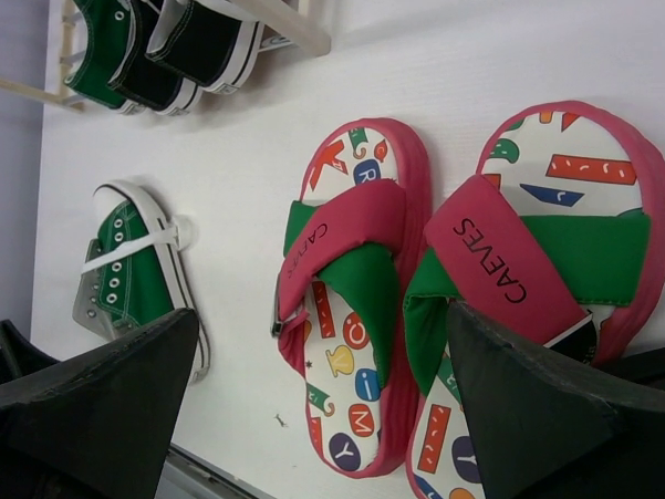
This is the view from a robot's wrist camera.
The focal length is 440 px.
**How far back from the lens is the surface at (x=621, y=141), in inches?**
8.1

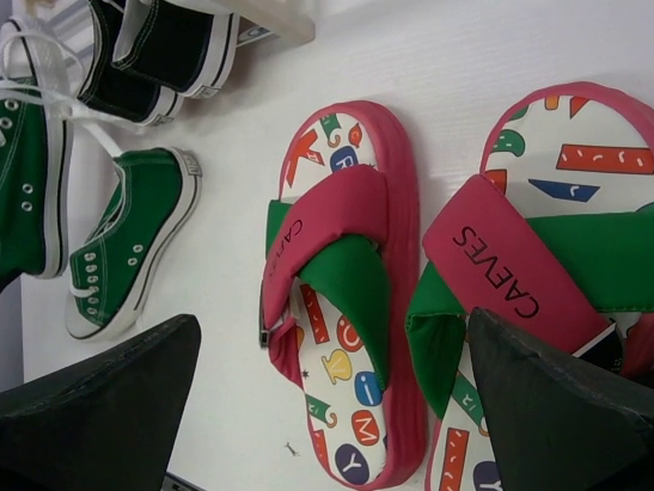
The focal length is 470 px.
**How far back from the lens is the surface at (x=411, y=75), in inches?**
12.0

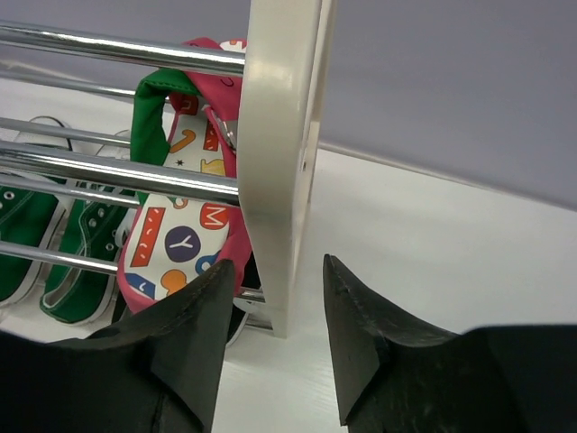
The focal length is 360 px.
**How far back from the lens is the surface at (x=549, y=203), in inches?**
19.8

